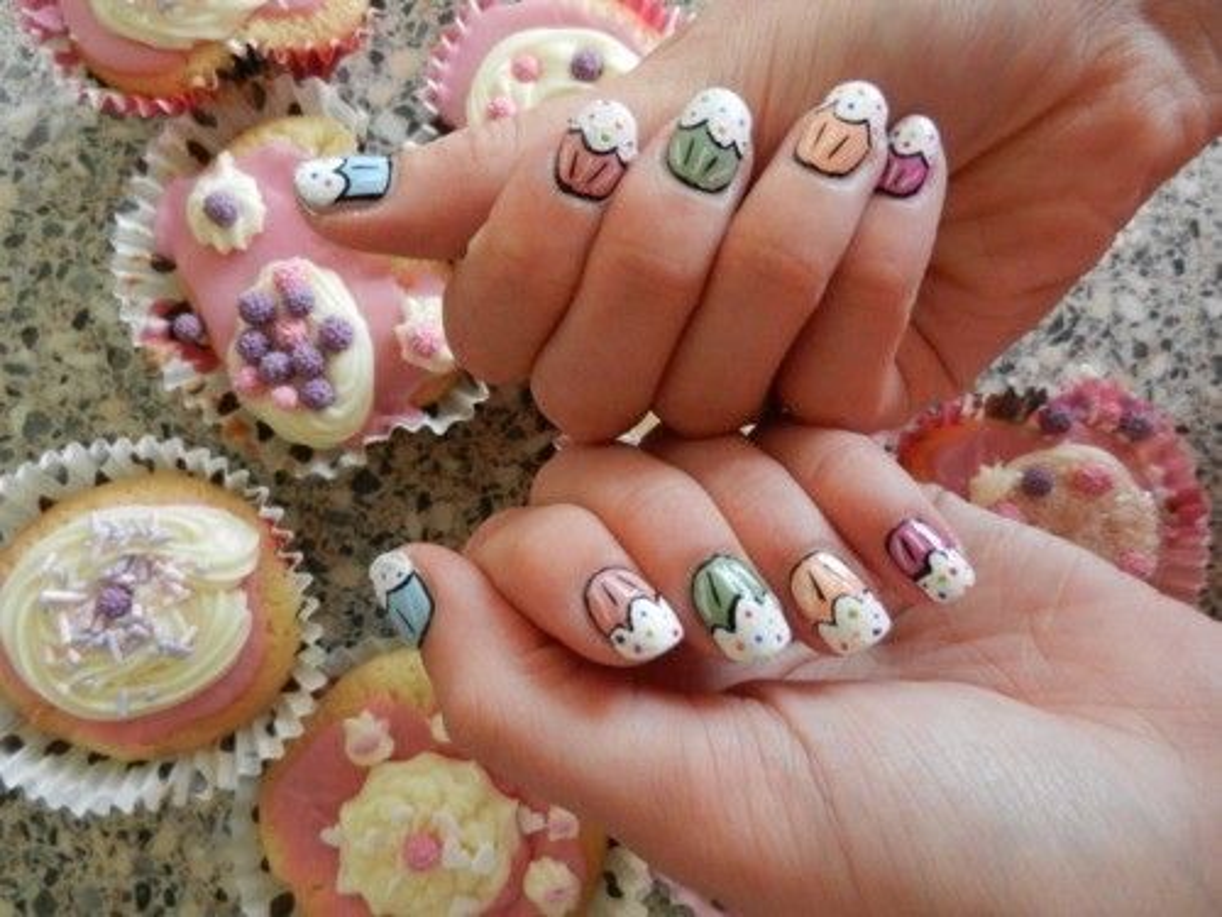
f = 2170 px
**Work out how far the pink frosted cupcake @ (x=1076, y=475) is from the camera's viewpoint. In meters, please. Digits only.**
0.396

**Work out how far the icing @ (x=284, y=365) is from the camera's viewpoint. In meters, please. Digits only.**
0.384

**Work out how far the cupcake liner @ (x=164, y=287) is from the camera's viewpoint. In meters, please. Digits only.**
0.399

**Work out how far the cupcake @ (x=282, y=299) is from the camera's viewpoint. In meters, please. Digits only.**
0.387

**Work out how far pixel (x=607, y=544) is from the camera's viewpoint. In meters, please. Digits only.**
0.301

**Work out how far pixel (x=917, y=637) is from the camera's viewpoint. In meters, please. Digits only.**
0.332

